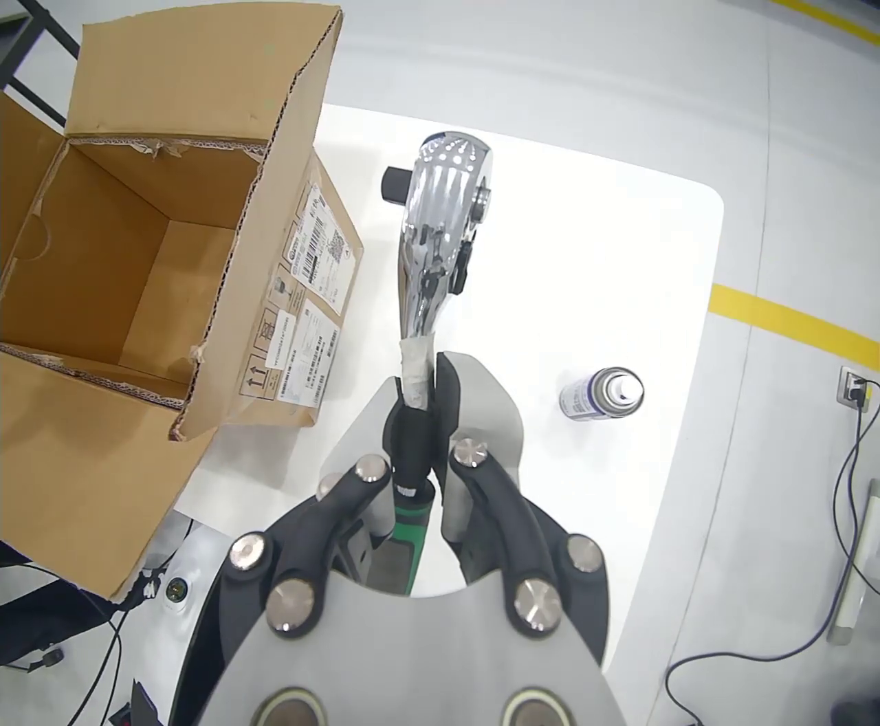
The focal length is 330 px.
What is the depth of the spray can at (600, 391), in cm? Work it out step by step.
Physical span ≈ 4.4 cm
Opposite edges: (599, 369), (603, 419)
Span in pixels = √((603 - 599)² + (419 - 369)²) = 50 px
Distance from the camera = focal length × physical span / span in pixels = 330 × 4.4 / 50 = 29.0 cm
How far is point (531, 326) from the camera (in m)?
0.39
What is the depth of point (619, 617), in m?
0.34
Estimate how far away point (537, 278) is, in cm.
39.8
